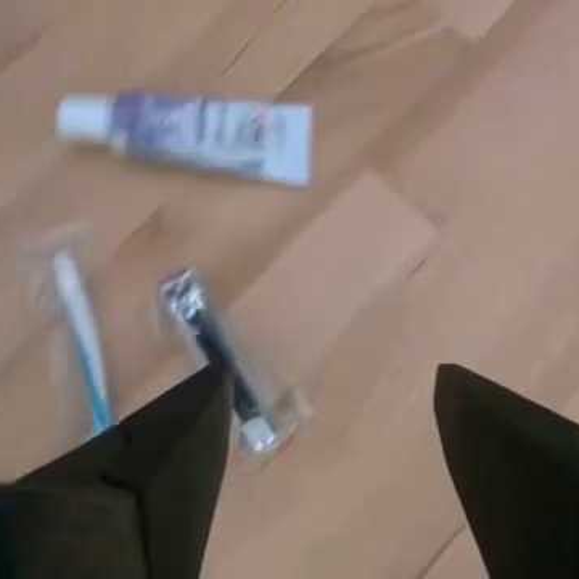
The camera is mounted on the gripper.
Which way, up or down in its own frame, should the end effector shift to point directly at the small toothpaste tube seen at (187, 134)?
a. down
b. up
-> b
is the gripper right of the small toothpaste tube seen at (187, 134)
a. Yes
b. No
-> a
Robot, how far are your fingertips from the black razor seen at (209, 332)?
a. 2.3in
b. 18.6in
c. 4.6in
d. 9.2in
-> c
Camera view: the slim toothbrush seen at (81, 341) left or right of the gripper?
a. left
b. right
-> a
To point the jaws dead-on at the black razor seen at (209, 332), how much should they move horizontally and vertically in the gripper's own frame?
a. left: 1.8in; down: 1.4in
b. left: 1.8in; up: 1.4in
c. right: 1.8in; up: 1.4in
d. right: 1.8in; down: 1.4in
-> a
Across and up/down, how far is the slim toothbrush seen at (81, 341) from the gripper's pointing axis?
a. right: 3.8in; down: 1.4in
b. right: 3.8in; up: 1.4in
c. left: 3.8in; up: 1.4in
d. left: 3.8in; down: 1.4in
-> d
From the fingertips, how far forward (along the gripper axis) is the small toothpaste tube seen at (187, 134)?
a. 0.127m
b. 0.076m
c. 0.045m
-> a
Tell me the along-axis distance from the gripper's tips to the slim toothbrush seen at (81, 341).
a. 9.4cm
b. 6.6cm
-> a
